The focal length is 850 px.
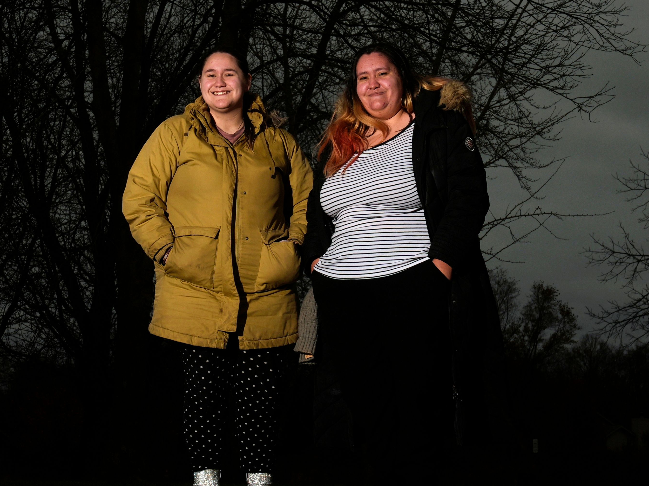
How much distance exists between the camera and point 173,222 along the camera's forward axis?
14.3ft

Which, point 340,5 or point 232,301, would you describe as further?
point 340,5

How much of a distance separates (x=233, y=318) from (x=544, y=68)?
7.31 metres

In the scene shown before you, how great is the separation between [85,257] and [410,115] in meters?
9.47

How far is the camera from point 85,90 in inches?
490

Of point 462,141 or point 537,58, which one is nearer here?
point 462,141

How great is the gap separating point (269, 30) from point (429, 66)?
7.19 ft

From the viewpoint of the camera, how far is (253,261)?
427 centimetres

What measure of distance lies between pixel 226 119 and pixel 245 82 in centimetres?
22

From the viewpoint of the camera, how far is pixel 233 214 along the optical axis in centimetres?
427

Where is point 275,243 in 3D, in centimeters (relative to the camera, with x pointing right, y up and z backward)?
(-25, 0, -432)

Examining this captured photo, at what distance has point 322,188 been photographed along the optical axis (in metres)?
4.41

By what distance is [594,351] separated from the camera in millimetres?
52096

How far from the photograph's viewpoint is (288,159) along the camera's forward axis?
459cm

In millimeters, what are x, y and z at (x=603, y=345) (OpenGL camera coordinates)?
(17379, -6375, -52487)

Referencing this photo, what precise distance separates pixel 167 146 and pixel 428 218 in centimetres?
140

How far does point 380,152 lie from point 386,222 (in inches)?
16.4

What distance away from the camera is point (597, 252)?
17.3 metres

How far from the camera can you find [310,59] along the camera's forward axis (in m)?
11.4

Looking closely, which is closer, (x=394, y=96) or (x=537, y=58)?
(x=394, y=96)

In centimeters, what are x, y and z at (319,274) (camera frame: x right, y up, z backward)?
(-3, -16, -423)
